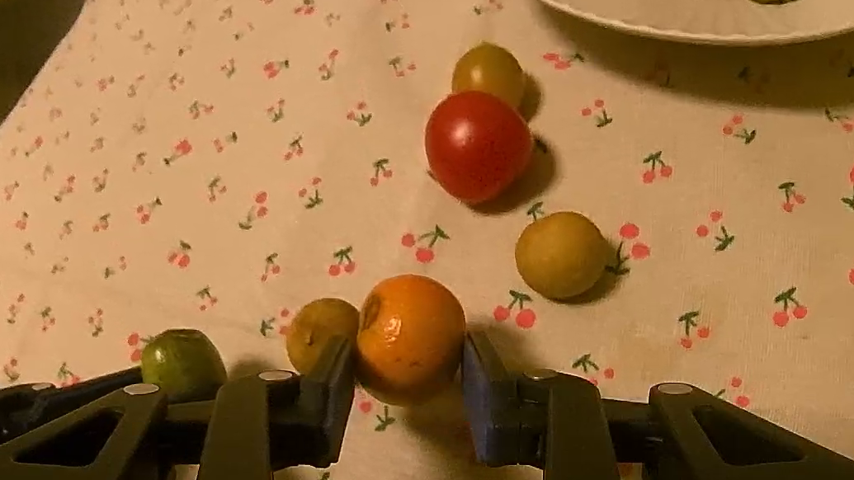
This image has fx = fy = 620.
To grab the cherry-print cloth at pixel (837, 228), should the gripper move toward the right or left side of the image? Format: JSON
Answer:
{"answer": "right"}
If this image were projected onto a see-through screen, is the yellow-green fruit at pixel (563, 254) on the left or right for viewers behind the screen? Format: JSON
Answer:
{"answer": "left"}
